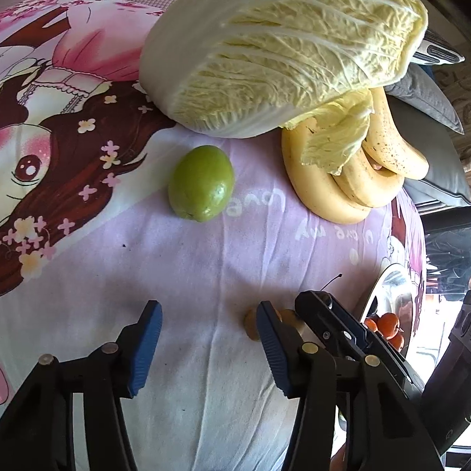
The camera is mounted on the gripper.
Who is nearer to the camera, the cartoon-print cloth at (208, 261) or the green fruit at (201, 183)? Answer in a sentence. When the cartoon-print cloth at (208, 261) and the green fruit at (201, 183) are compared by distance to the camera, the closer is the green fruit.
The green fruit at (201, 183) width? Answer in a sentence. A grasp on the green fruit at (201, 183) requires a jaw opening of about 3.9 cm.
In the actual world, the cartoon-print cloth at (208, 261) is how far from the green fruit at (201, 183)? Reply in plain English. Straight-line distance, the cartoon-print cloth at (208, 261) to the green fruit at (201, 183): 5.1 cm.
